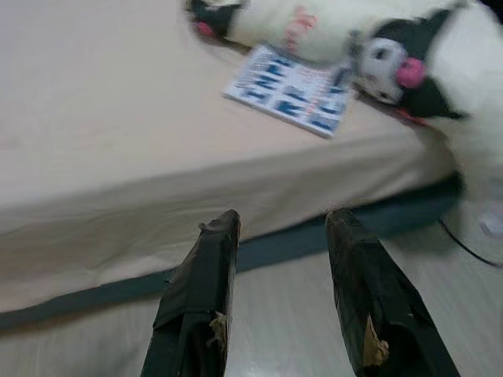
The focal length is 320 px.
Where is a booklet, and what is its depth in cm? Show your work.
Pixel: (295, 91)
Edges: (246, 62), (346, 103)
Span in the image = √((346 − 246)² + (103 − 62)²) = 108 px
Actual span ≈ 20.1 cm
Depth = focal length × actual span ÷ span in the image = 320 × 20.1 ÷ 108 = 59.6 cm
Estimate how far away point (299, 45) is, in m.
0.56
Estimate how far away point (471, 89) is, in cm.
45.7
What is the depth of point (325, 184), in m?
0.61
